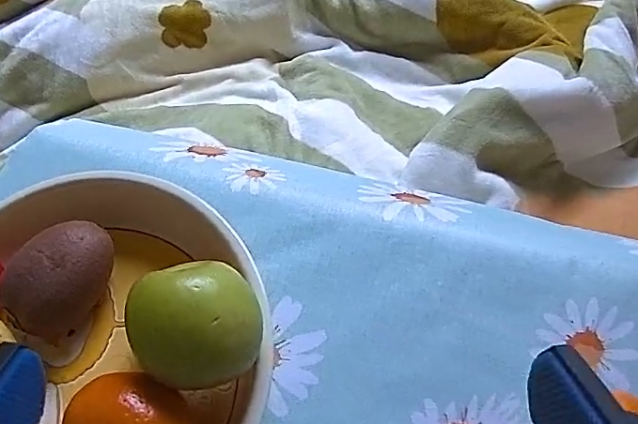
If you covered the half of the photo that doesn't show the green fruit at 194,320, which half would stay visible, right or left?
left
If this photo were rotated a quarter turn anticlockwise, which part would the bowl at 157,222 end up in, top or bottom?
bottom
